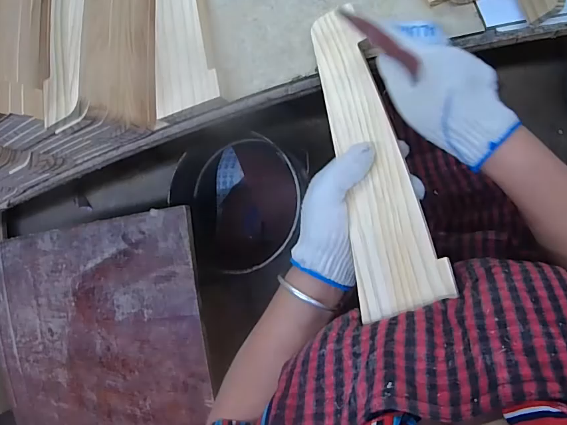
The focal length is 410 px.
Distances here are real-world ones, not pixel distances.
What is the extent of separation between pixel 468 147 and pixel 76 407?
901 millimetres

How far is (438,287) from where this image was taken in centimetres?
29.2

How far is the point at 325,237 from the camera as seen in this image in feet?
1.094

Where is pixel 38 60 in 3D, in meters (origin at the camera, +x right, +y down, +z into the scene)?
(-0.259, -0.162, 0.355)

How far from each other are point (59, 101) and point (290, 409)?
0.337 m

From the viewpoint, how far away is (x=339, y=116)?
0.360 m

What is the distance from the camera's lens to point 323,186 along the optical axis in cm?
33.3

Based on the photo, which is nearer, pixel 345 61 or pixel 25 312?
pixel 345 61

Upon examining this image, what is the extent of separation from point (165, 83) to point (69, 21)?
130 millimetres

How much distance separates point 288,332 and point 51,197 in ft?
4.250

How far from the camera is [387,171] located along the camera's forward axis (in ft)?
1.079

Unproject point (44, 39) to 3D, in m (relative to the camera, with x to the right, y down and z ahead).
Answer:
(-0.260, -0.189, 0.361)

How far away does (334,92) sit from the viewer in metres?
0.367

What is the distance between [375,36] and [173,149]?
952mm

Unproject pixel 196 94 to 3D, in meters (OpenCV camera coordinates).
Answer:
(-0.092, -0.125, 0.415)

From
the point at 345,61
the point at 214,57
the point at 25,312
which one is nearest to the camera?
the point at 345,61

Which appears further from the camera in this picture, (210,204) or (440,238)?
(210,204)

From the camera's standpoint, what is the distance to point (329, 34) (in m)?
0.376

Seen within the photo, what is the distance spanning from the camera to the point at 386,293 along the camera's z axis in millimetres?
313

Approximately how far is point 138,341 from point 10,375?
500 mm

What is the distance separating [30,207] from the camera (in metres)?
1.359

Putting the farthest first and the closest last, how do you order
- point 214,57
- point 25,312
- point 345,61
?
point 25,312 → point 214,57 → point 345,61
